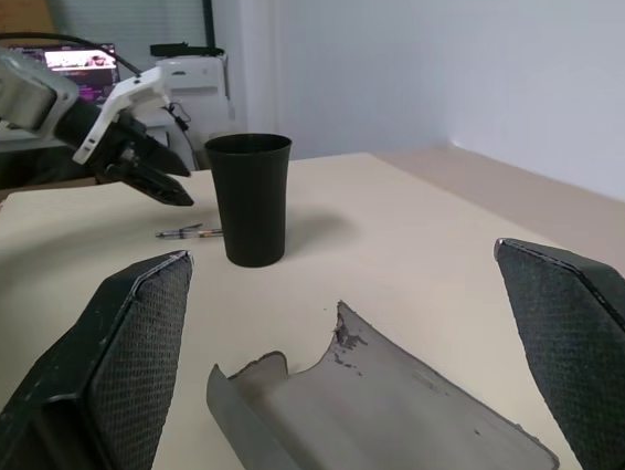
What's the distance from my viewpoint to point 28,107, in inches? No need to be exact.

Looks like 15 inches.

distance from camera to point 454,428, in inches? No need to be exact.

It's 10 inches away.

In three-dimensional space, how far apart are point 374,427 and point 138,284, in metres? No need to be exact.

Around 0.22 metres.

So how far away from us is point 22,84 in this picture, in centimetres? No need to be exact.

Somewhere near 37 centimetres.

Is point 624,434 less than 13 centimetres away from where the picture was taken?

yes

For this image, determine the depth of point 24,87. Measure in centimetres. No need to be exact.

Somewhere near 37 centimetres.

